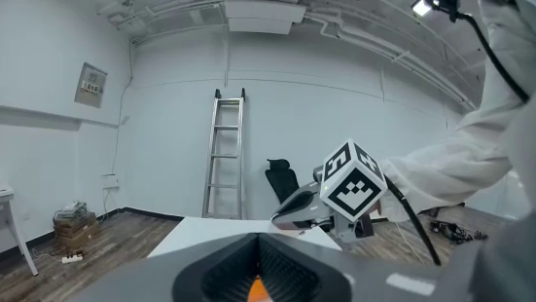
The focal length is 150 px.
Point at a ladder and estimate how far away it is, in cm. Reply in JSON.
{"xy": [223, 155], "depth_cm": 164.4}
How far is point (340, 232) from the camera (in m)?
0.19
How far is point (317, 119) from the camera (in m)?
1.78
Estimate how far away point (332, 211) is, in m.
0.19
